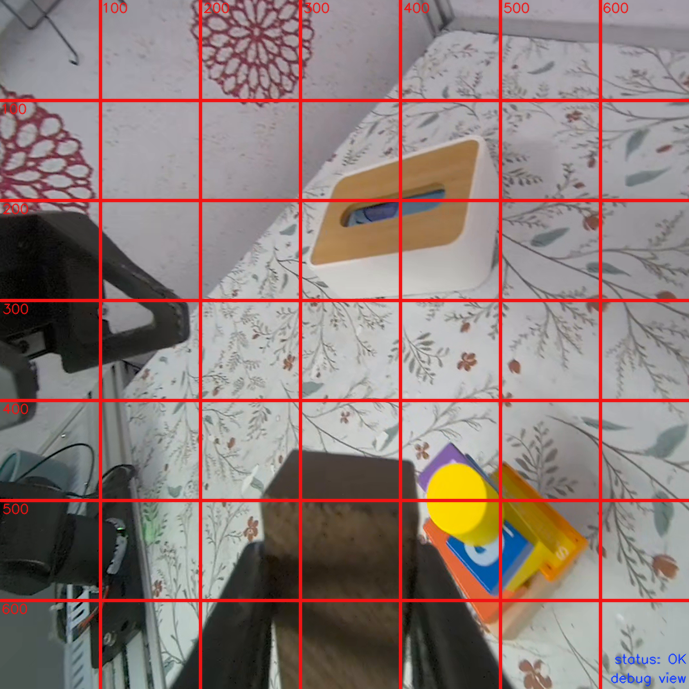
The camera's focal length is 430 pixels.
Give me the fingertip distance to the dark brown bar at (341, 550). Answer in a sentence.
The dark brown bar at (341, 550) lies roughly 1.9 cm from the fingertips.

